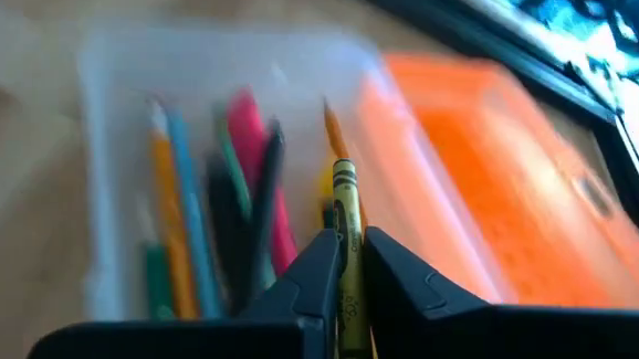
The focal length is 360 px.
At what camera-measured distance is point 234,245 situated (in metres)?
0.138

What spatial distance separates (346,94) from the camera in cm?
21.9

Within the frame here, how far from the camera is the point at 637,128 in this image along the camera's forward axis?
1.157 feet

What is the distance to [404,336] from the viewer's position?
0.217 ft

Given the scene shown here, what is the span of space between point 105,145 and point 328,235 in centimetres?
10.9

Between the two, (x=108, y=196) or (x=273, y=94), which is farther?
(x=273, y=94)

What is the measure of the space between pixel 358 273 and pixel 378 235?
0.044 feet

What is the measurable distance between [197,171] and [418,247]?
4.26 inches

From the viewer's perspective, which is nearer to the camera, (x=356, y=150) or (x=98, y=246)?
(x=98, y=246)

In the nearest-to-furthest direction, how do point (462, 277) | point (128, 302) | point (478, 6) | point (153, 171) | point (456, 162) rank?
point (128, 302), point (153, 171), point (462, 277), point (456, 162), point (478, 6)

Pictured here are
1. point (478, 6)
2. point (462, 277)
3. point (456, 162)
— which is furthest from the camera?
point (478, 6)

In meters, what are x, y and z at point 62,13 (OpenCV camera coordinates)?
(-0.128, -0.083, 0.175)

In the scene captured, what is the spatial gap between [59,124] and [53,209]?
3.9cm

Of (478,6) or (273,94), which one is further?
(478,6)

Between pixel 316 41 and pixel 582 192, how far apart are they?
22.5 centimetres

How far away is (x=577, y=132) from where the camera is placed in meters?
0.344

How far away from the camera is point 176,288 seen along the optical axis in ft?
0.392

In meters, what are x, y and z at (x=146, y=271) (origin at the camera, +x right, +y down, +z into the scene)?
(-0.060, 0.032, 0.123)

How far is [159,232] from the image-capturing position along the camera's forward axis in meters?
0.133

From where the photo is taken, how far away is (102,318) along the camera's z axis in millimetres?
116

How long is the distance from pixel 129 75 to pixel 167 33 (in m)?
0.039

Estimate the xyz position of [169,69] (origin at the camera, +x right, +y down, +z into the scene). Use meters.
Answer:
(-0.075, -0.056, 0.178)

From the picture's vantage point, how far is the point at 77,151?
0.141 m
